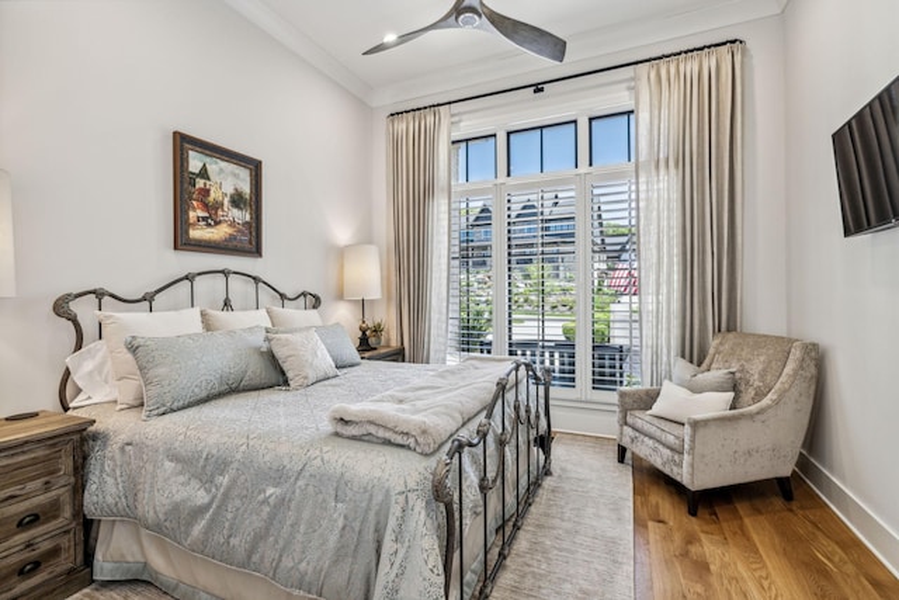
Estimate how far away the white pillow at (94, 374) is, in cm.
221.7
